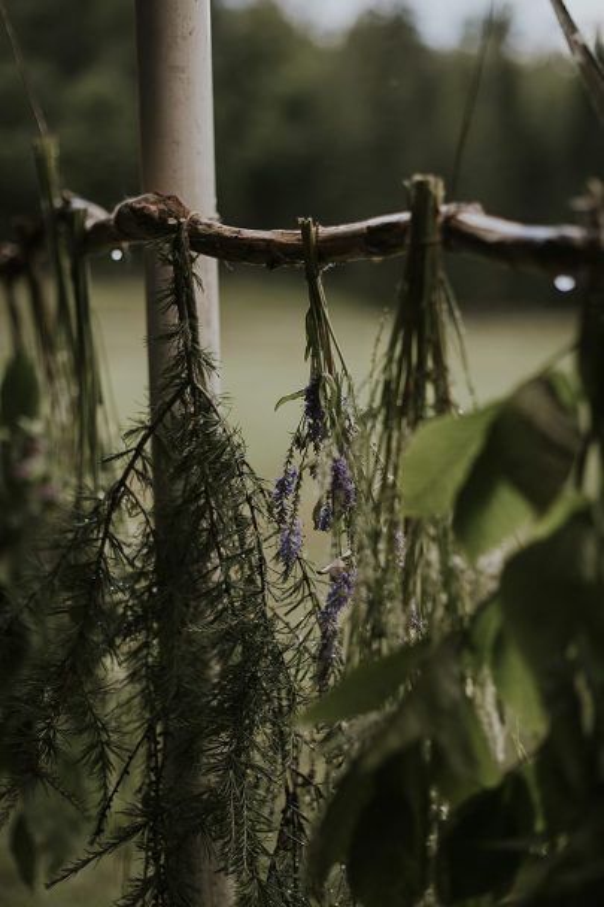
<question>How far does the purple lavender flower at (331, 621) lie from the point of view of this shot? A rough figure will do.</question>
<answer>It's roughly 1043 millimeters from the lens.</answer>
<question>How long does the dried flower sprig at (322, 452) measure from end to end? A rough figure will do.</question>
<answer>Looks like 326 millimeters.</answer>
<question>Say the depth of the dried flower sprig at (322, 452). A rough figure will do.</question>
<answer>The camera is 1003 millimeters from the dried flower sprig at (322, 452).</answer>
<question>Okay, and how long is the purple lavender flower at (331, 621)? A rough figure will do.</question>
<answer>Best guess, 86 millimeters.</answer>
